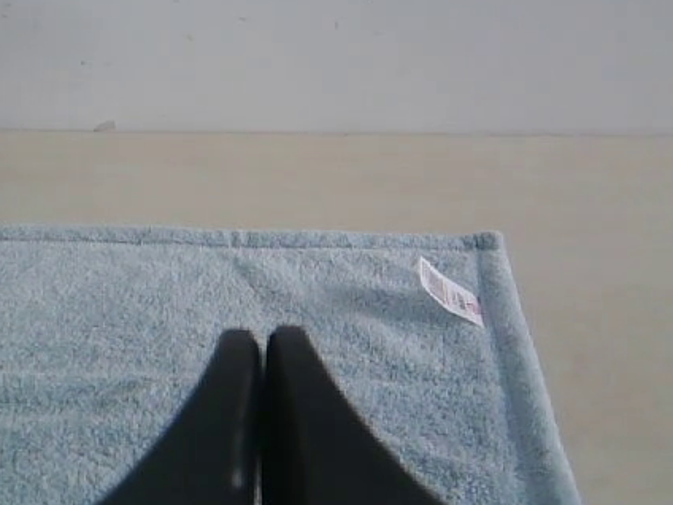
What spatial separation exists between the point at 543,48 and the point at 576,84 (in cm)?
4.4

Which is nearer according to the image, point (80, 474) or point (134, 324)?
point (80, 474)

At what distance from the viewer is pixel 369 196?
0.59m

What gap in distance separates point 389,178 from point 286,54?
0.14 m

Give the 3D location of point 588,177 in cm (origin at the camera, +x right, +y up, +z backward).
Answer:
(19.3, 5.9, -62.3)

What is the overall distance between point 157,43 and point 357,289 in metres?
0.30

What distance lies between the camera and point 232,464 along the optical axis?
80 mm

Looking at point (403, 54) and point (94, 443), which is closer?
point (94, 443)

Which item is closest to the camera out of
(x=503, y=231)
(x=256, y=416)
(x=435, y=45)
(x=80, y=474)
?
(x=256, y=416)

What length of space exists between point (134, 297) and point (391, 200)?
0.682 ft

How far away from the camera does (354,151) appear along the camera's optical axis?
65.8 cm

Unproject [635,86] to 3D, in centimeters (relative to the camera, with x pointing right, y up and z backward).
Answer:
(24.5, 13.7, -66.1)

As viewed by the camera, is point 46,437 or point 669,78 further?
point 669,78

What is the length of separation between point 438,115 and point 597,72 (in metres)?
0.13

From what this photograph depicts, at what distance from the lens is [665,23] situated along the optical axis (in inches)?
24.76

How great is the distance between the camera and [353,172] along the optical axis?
62.6 centimetres

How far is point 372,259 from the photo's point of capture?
0.52 metres

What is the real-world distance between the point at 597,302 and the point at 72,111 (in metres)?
0.47

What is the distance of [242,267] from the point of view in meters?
0.51

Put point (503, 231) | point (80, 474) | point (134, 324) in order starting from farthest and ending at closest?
point (503, 231) > point (134, 324) > point (80, 474)

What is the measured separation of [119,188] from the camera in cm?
60.0

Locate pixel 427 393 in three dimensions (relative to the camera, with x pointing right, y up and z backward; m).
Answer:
(0.047, -0.073, -0.425)

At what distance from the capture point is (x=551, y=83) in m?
0.66
